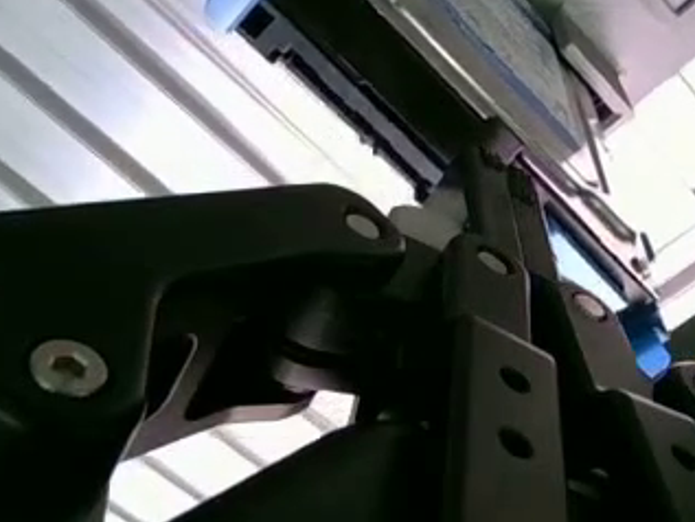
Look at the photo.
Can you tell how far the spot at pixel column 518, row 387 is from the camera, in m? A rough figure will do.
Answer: 0.09
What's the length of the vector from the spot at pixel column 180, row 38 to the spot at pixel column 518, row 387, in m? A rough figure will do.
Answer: 0.26
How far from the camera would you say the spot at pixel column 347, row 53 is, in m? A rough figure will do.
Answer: 0.16
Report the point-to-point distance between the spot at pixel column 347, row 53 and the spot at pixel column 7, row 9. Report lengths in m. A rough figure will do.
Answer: 0.21
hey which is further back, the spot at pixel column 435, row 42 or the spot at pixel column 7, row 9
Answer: spot at pixel column 7, row 9
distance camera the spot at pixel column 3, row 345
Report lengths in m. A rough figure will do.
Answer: 0.08
